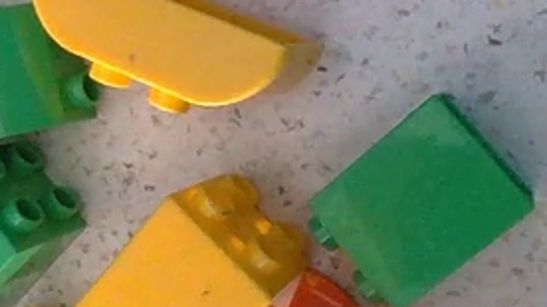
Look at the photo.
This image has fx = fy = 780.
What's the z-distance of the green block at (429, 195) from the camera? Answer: It's roughly 16.6 cm from the lens.
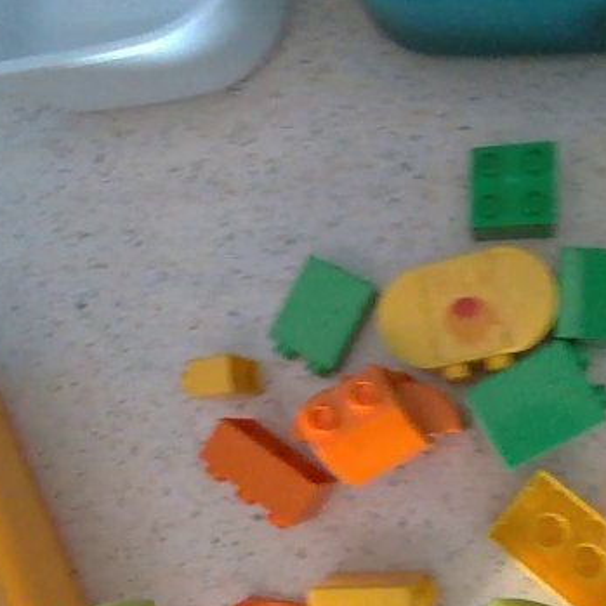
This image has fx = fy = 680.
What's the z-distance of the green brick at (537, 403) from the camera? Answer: It's roughly 23.2 cm from the lens.
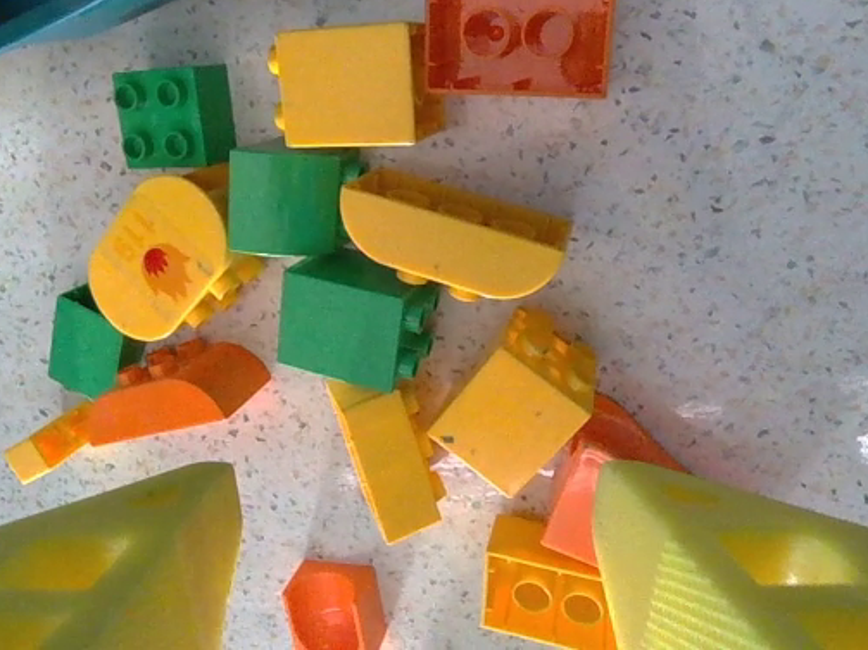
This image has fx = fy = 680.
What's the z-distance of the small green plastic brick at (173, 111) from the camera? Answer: It's roughly 21.3 cm from the lens.
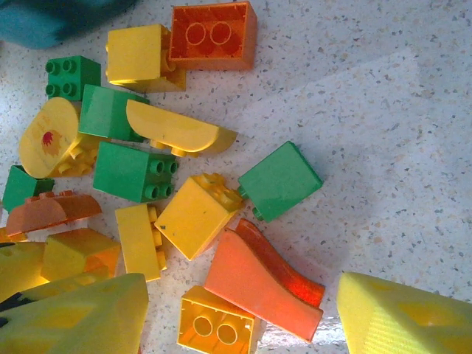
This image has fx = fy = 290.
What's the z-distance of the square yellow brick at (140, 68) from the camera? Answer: It's roughly 17.1 cm from the lens.
